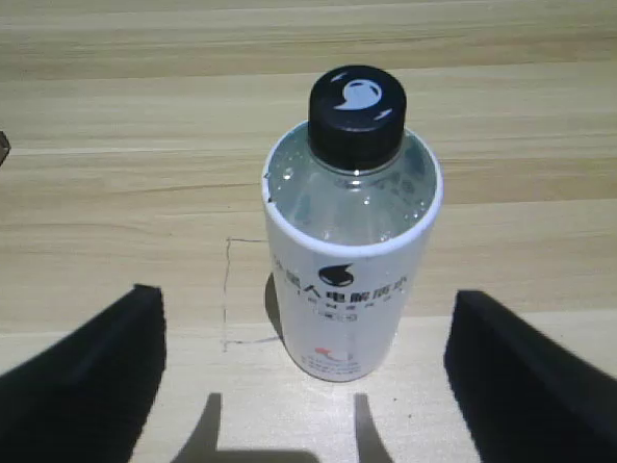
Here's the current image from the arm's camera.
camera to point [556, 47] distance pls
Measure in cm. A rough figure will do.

Roughly 44 centimetres.

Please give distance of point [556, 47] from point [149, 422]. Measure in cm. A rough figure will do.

Roughly 43 centimetres.

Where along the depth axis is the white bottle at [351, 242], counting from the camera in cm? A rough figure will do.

Roughly 17 centimetres.

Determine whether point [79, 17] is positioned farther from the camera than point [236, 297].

Yep.

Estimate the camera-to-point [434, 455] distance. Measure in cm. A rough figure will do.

Roughly 27 centimetres.

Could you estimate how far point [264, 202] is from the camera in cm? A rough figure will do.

Roughly 18 centimetres.

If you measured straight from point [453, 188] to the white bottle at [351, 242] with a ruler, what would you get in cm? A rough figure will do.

Roughly 22 centimetres.

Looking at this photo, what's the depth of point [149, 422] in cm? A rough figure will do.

Roughly 28 centimetres.

